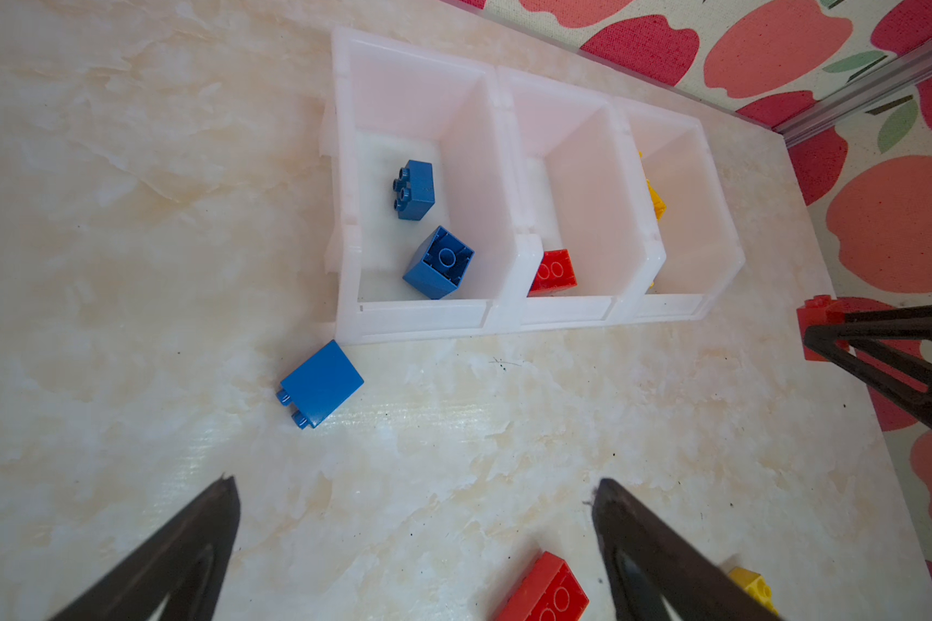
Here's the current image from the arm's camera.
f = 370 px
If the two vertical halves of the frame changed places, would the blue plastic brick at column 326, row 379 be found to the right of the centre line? yes
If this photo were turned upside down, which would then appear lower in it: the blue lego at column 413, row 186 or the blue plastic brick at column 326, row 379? the blue lego
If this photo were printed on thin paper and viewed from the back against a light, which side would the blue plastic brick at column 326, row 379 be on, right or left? right
